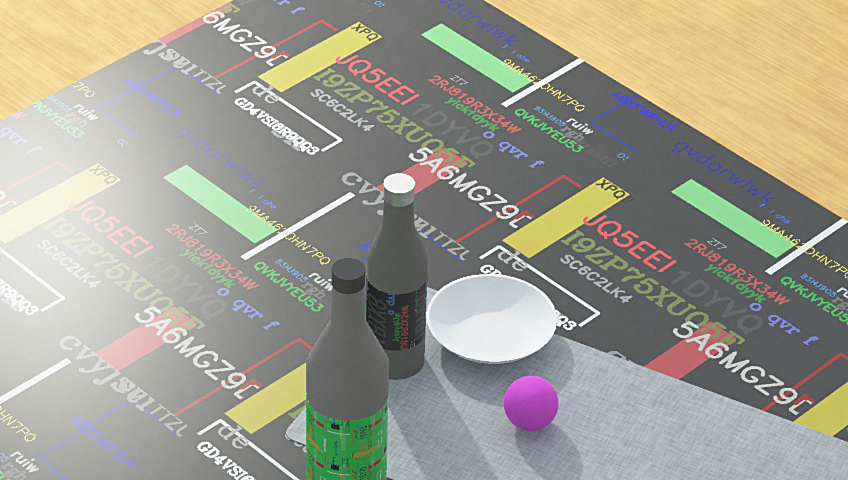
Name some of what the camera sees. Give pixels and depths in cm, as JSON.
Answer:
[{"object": "ball", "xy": [531, 403], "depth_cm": 272.6}]

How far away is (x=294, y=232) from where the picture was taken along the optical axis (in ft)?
9.802

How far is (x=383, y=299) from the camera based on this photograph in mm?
2748

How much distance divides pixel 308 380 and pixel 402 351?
0.823 feet

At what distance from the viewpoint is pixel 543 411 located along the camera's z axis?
2729 mm

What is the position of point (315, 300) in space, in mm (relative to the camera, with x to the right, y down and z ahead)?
(-113, 63, 2905)

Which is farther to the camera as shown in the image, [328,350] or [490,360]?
[490,360]

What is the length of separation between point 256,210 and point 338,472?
495 millimetres

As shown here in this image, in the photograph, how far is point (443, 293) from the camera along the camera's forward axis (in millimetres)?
2878

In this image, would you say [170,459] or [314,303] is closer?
[170,459]

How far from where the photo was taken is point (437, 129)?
3.130 meters

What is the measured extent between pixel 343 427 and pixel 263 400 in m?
0.245

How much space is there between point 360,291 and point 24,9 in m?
2.024

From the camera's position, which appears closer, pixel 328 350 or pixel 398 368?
pixel 328 350

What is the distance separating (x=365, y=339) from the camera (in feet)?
8.280

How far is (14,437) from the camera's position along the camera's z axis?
2.740 metres

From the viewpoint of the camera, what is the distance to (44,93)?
166.35 inches

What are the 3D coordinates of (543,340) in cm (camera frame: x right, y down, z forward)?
(12.1, 10.2, 283.4)
